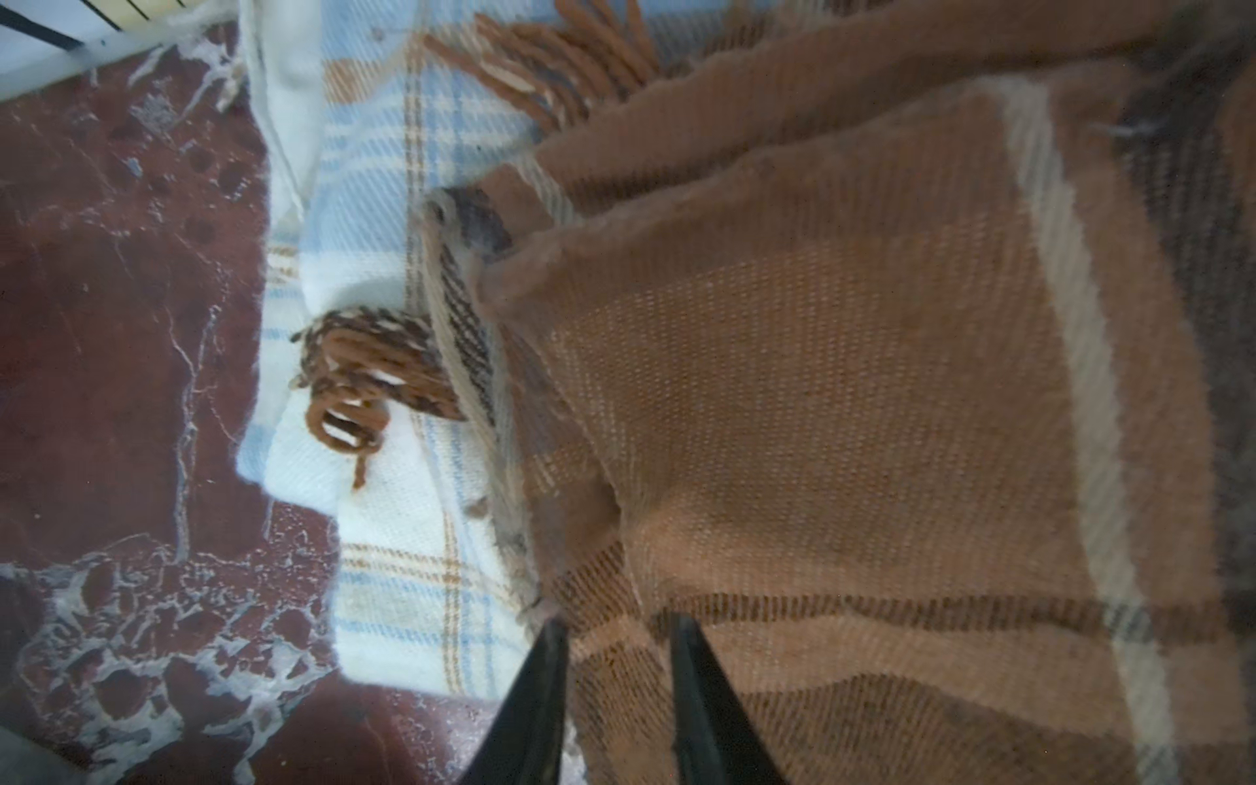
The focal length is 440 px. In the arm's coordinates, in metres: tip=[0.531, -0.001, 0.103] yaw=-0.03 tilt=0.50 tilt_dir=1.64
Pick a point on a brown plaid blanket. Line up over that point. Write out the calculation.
Brown plaid blanket: pixel (848, 339)
Spot straight below the gripper: (625, 589)
Error right in the image ≈ 0.051 m
Error up in the image ≈ 0.062 m
Image right, in the arm's axes = (cos(yaw), sin(yaw)) = (cos(-0.03), sin(-0.03)) = (1.000, -0.030)
Image up, in the arm's axes = (-sin(yaw), cos(yaw)) = (0.030, 1.000)
Move = error right × image right + error up × image up = 0.051 × (1.000, -0.030) + 0.062 × (0.030, 1.000) = (0.053, 0.060) m
New position = tip + move = (0.531, -0.001) + (0.053, 0.060) = (0.584, 0.059) m
Length of the move = √(0.053² + 0.060²) = 0.080 m
Already lined up (within 0.02 m)? 0.080 ≥ 0.02, so no
